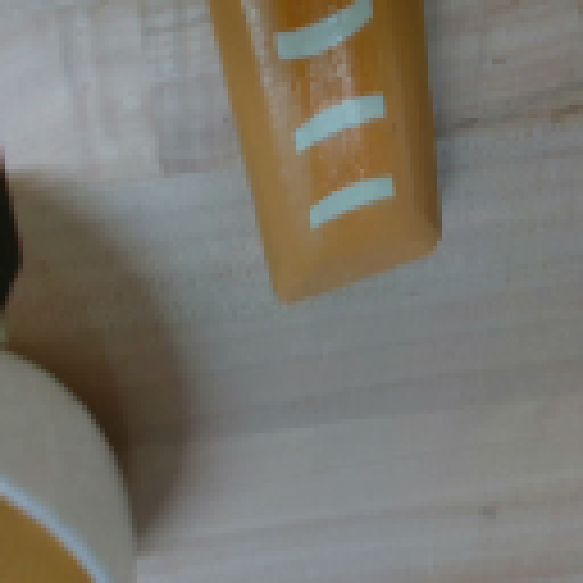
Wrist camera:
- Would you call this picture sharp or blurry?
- Blurry
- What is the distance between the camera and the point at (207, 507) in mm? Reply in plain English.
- 201 millimetres from the camera.
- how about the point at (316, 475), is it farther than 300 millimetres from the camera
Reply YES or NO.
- NO
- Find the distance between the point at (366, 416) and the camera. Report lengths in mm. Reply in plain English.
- I'd say 186 millimetres.
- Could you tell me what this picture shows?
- It looks down on a pale wooden surface with an orange-brown tapered object marked with light stripes at the top, and part of a round whitish object with an orange-brown area at the lower left.
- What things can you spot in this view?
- Striped orange-brown object, rounded whitish object, dark object at the edge, wooden surface
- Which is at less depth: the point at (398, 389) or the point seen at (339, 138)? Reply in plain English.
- Pretty sure it's the point seen at (339, 138).
